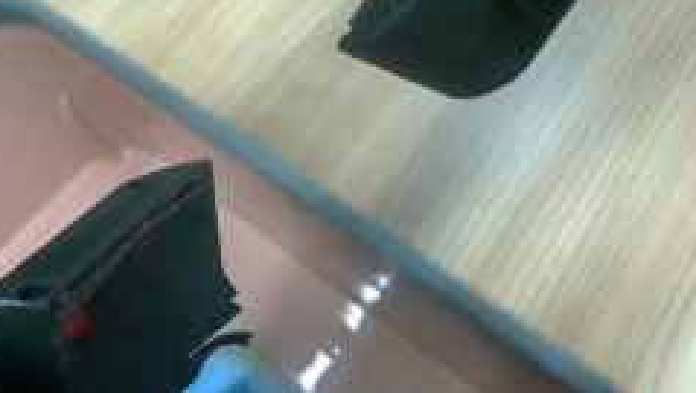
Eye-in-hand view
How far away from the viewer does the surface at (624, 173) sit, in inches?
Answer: Approximately 8.8 inches.
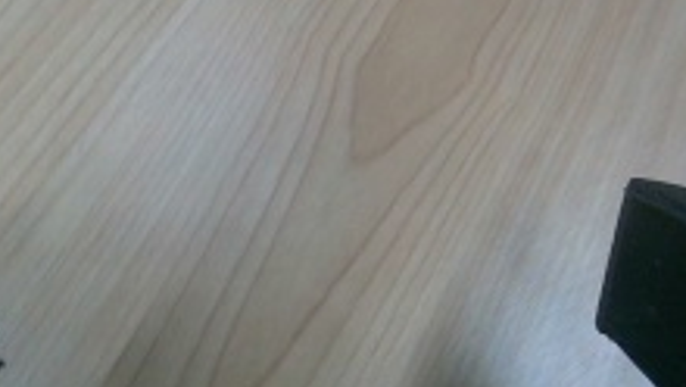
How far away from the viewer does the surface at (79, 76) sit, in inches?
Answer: Approximately 5.7 inches.
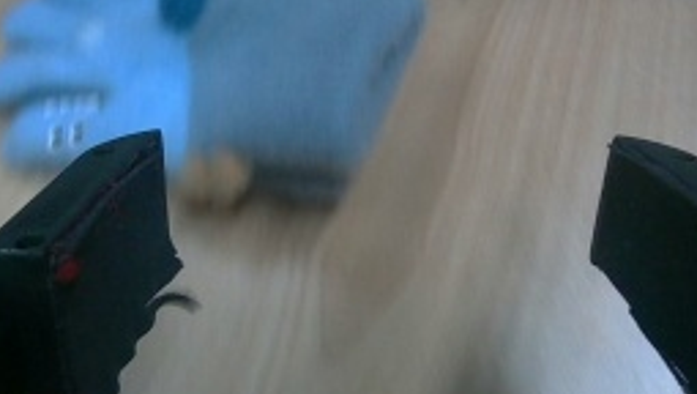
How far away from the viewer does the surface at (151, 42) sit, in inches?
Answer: Approximately 6.8 inches.
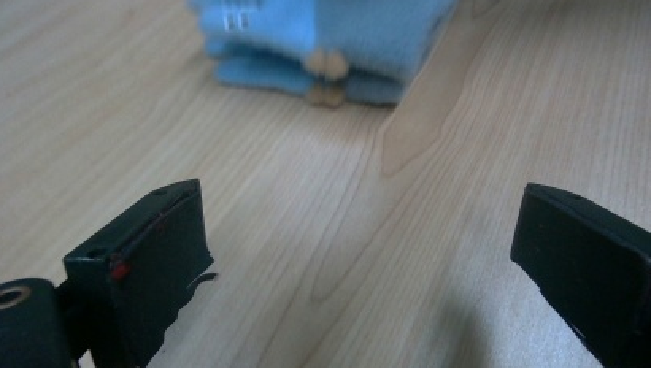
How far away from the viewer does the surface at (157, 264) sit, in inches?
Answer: Approximately 2.8 inches.
